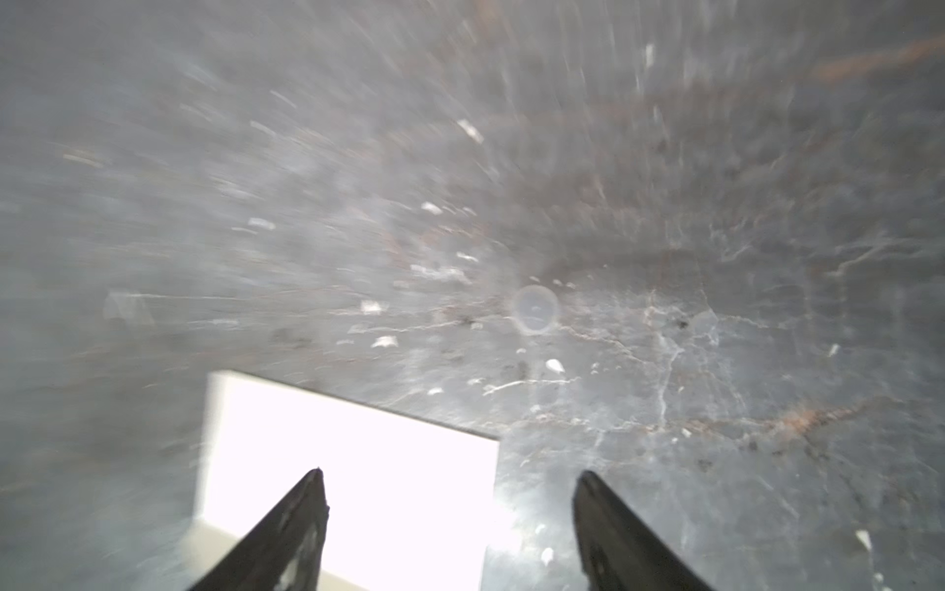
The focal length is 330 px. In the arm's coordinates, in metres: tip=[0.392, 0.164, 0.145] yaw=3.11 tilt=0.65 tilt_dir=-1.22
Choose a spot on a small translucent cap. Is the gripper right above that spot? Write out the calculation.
Small translucent cap: pixel (534, 309)
Where the gripper would land: (500, 406)
Gap right in the picture ≈ 0.023 m
Gap up in the picture ≈ 0.056 m
Picture right, in the arm's axes = (cos(yaw), sin(yaw)) = (cos(3.11), sin(3.11)) = (-1.000, 0.032)
Picture up, in the arm's axes = (-sin(yaw), cos(yaw)) = (-0.032, -1.000)
Move = gap right × picture right + gap up × picture up = 0.023 × (-1.000, 0.032) + 0.056 × (-0.032, -1.000) = (-0.025, -0.055) m
New position = tip + move = (0.392, 0.164) + (-0.025, -0.055) = (0.367, 0.109) m
Distance to move = √((-0.025)² + (-0.055)²) = 0.060 m
Lined up (within 0.02 m)? 0.060 ≥ 0.02, so no
